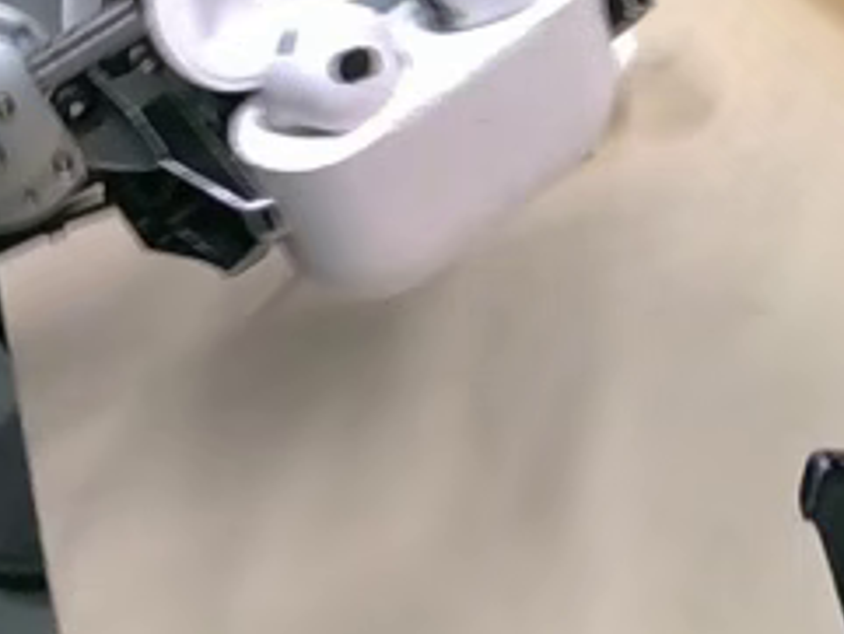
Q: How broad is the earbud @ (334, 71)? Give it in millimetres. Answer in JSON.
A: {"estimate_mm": 15}
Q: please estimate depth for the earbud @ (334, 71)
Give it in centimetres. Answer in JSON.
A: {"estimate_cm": 17.6}
